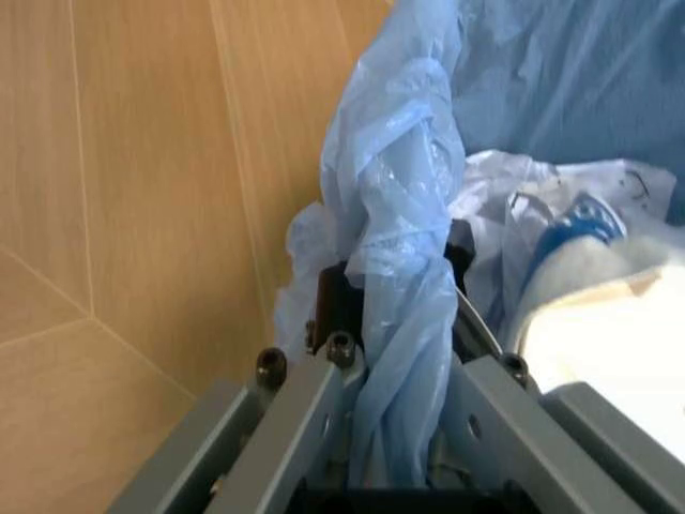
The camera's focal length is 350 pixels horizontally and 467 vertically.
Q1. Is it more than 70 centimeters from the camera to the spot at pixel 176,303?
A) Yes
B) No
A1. B)

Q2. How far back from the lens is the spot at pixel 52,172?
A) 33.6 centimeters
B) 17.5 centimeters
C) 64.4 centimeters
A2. A)

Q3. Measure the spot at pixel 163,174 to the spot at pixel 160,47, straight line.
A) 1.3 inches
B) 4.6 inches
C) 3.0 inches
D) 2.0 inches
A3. B)

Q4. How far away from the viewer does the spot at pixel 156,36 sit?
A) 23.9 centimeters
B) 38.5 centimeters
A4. B)

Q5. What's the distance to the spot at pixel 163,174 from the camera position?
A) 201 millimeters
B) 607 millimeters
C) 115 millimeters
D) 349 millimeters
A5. D)

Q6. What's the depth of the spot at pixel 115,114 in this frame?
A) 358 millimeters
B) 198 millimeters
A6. A)

